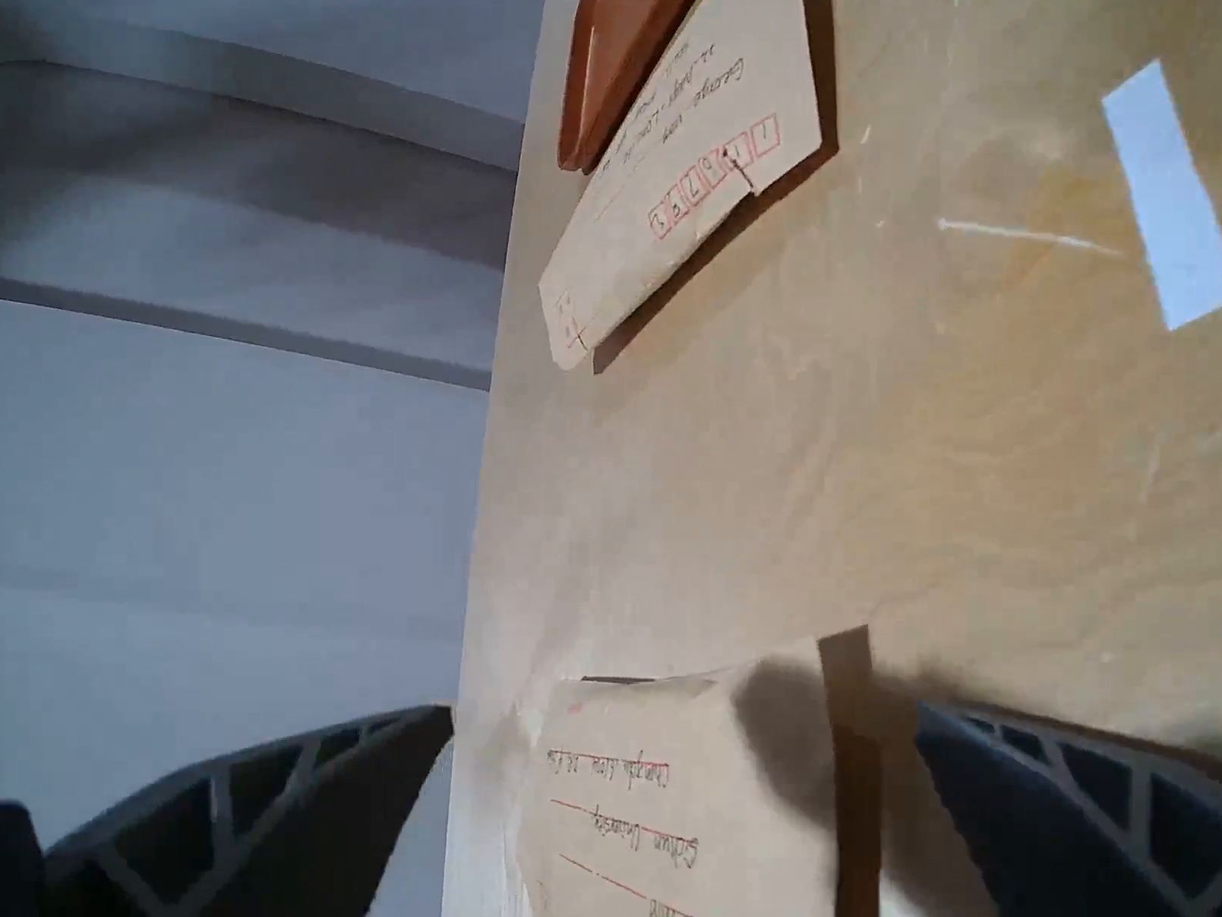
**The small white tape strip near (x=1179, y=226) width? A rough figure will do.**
1 cm

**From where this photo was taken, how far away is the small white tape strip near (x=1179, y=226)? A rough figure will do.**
10 cm

